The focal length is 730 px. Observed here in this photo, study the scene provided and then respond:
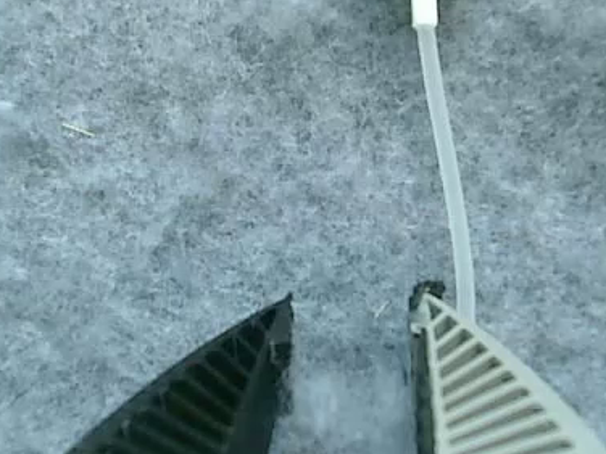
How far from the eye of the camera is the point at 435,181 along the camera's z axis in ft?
0.425

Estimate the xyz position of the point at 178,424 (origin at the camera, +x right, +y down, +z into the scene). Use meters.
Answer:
(-0.017, 0.026, 0.097)

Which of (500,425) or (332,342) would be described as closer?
(500,425)

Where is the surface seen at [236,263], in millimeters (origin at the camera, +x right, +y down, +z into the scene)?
(-12, 7, 134)

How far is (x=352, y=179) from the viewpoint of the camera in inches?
5.19

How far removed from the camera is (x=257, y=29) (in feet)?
0.444

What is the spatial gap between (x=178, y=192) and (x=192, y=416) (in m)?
0.049

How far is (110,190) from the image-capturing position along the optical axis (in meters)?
0.138

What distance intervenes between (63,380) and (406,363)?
0.210ft

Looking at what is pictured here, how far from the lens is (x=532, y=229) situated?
127 millimetres

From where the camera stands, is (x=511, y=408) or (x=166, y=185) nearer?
(x=511, y=408)

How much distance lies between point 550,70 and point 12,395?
0.380 ft

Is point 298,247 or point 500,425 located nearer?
point 500,425

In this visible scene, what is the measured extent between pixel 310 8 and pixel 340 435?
7.8 cm

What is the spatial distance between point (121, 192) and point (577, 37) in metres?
0.087

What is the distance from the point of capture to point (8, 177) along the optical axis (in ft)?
0.464

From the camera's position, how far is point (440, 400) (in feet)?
0.336

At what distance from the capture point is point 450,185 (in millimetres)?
129

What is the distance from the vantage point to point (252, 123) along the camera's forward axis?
0.135 m

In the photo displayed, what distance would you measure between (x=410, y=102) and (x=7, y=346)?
0.291ft

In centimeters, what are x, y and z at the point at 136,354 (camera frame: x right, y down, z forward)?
(-3.1, 2.4, 13.6)
